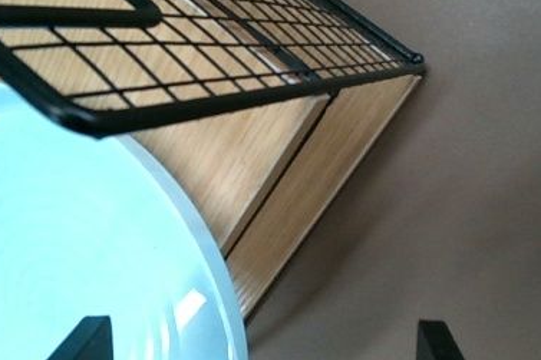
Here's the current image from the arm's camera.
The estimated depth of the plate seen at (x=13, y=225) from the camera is 21.4cm.
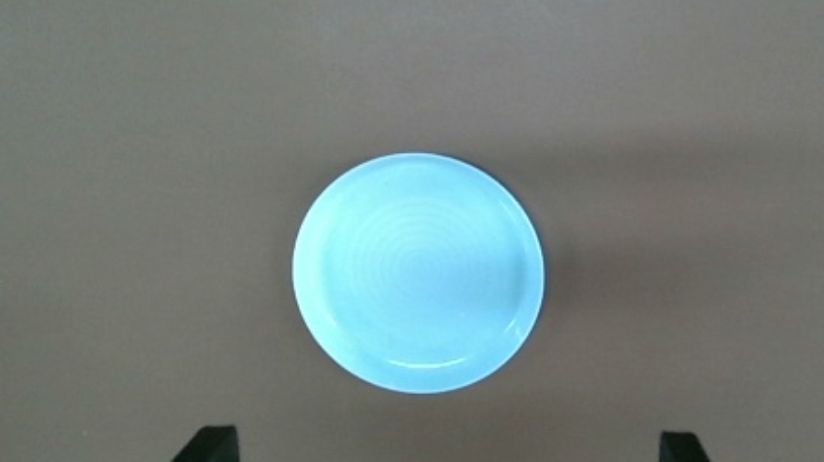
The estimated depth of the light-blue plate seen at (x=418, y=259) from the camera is 53.1cm.
